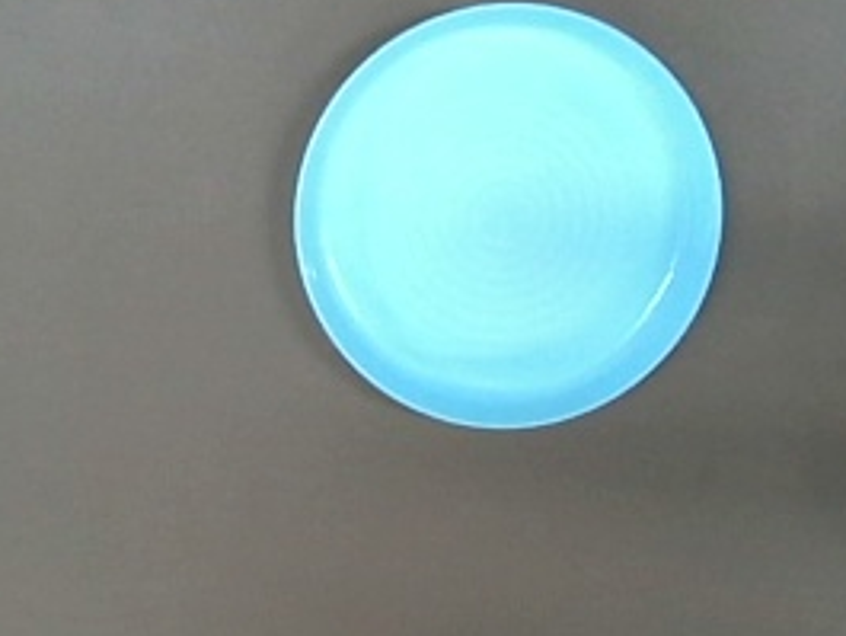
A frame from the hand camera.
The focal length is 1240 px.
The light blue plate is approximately eighteen centimetres in width.
